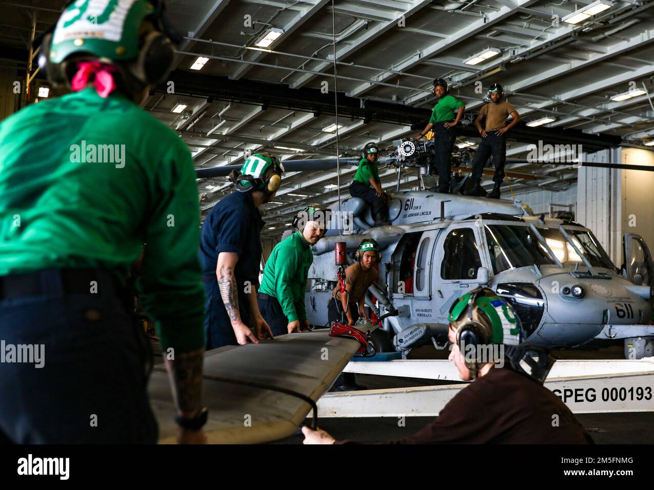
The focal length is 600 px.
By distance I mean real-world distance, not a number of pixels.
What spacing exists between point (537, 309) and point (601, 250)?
201 cm

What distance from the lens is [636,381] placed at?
419 cm

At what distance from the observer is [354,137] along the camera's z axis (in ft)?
66.7

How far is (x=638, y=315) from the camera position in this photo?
7.85 m

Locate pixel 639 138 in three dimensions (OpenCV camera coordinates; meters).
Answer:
(10.19, -3.47, 19.67)

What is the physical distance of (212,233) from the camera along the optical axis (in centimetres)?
362

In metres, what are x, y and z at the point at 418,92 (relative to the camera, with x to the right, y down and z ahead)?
(2.43, -4.05, 16.00)

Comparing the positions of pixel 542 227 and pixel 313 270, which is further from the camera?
pixel 313 270

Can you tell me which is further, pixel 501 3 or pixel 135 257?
pixel 501 3

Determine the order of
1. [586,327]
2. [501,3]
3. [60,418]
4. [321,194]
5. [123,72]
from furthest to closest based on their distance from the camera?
[321,194] > [501,3] > [586,327] > [123,72] > [60,418]

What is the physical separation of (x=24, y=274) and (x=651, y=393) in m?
4.30

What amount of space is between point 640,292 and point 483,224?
7.34 feet

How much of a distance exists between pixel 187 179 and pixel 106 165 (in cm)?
17

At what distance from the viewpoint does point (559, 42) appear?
41.3 ft

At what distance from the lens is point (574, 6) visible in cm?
1158

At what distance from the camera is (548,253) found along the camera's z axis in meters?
8.53

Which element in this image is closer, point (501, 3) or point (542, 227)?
point (542, 227)

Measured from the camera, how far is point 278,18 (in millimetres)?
11911

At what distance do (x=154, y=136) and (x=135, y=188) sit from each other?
112 mm

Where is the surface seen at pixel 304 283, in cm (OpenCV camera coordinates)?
(-19, 34, 531)

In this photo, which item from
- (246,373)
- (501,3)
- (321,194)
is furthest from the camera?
(321,194)

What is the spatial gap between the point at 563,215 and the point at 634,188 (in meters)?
11.6
